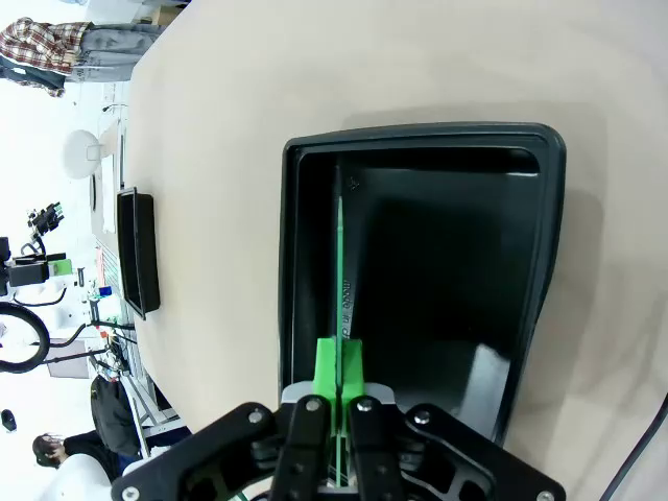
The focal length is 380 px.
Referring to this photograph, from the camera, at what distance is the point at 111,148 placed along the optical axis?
1411mm

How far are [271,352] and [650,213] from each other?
10.33 inches

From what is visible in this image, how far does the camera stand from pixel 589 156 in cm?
11.0

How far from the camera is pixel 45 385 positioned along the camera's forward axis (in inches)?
84.59

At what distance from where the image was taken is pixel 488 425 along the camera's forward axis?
152mm

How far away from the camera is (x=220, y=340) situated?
1.175 feet

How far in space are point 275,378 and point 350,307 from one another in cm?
11.7

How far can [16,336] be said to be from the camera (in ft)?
6.041

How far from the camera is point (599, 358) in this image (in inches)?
4.48

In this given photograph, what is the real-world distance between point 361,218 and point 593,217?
11.7cm

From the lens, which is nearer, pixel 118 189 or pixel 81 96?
pixel 118 189

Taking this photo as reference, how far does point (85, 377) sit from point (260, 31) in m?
3.024

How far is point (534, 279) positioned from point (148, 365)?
71.3 centimetres

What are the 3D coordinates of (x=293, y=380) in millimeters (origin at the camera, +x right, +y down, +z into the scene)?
(-23, 70, 212)

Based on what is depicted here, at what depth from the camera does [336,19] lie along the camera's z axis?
0.630 ft

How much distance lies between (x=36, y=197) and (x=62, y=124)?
0.621m

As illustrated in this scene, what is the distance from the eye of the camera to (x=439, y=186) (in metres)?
0.160

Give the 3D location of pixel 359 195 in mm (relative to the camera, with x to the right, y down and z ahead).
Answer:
(14, -35, 197)

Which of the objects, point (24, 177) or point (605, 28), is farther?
point (24, 177)

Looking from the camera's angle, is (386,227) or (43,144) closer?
(386,227)

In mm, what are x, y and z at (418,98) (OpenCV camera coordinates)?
(40, -77, 162)

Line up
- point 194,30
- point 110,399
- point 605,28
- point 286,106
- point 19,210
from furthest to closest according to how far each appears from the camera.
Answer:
point 19,210, point 110,399, point 194,30, point 286,106, point 605,28

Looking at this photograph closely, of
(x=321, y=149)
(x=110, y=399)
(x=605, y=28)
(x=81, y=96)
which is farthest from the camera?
(x=81, y=96)
